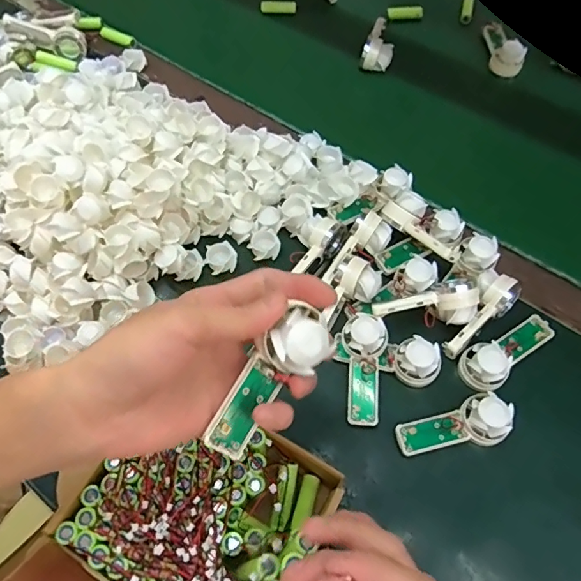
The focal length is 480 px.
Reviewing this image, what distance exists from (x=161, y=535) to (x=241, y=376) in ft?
0.447

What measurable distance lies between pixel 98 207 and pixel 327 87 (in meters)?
0.419

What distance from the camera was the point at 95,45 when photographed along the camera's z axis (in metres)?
0.637

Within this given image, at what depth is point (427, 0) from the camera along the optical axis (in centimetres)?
66.7

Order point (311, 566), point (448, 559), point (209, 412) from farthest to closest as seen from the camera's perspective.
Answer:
point (448, 559) → point (209, 412) → point (311, 566)

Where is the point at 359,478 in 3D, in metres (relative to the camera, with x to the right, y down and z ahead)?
(0.055, 0.150, 0.383)

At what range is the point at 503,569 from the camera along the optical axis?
0.352 metres

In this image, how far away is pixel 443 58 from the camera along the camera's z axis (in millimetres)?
648

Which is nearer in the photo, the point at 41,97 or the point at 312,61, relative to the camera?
the point at 41,97

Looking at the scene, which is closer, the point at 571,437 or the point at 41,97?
the point at 571,437

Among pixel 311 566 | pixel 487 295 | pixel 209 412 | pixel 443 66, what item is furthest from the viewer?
pixel 443 66

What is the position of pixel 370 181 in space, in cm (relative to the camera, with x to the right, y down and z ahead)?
(8.1, -11.1, 48.7)

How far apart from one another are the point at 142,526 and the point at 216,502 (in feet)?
0.161

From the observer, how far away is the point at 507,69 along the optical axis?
0.602 m

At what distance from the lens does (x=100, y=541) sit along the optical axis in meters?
0.319

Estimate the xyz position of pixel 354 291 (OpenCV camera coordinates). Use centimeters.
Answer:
(5.7, 0.1, 43.0)

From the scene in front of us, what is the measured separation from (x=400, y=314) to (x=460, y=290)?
0.053 m

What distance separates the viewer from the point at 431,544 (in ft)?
1.192

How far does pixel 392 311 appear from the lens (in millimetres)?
413

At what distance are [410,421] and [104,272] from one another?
0.984 feet

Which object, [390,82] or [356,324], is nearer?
[356,324]

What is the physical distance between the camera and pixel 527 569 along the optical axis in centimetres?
35.3

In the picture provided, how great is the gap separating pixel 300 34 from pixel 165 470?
61.1 cm
